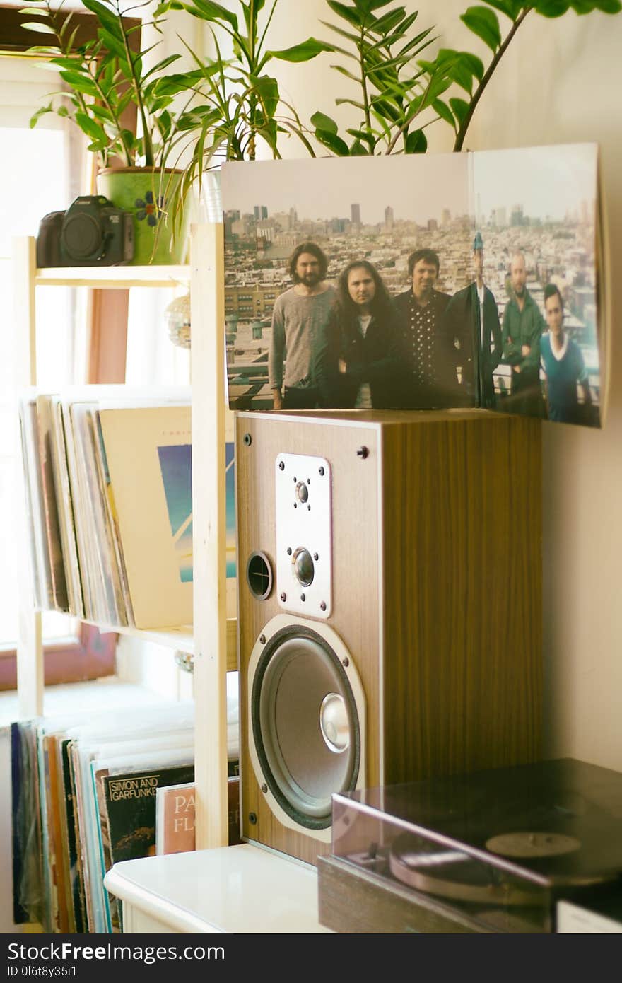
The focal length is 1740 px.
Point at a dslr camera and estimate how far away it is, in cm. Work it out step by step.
Pixel: (85, 235)
Edges: (37, 242), (133, 228)
Span in pixels = √((133 − 37)² + (242 − 228)²) = 97 px
Actual span ≈ 14.4 cm
Depth = focal length × actual span ÷ span in pixels = 1740 × 14.4 ÷ 97 = 258.3 cm
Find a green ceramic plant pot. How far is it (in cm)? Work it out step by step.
Pixel: (150, 211)
Edges: (125, 167), (178, 262)
Span in pixels = √((178 − 125)² + (262 − 167)²) = 109 px
Actual span ≈ 16.2 cm
Depth = focal length × actual span ÷ span in pixels = 1740 × 16.2 ÷ 109 = 258.6 cm
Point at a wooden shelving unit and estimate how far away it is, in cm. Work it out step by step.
Pixel: (206, 504)
Edges: (131, 269), (201, 844)
Span in pixels = √((201 − 131)² + (844 − 269)²) = 579 px
Actual span ≈ 75.9 cm
Depth = focal length × actual span ÷ span in pixels = 1740 × 75.9 ÷ 579 = 228.1 cm
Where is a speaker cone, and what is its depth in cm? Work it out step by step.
Pixel: (304, 725)
Edges: (294, 624), (315, 829)
Span in pixels = √((315 − 294)² + (829 − 624)²) = 206 px
Actual span ≈ 25.2 cm
Depth = focal length × actual span ÷ span in pixels = 1740 × 25.2 ÷ 206 = 212.9 cm
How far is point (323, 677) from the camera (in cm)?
210.3
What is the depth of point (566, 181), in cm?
192.1
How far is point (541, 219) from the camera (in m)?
1.964
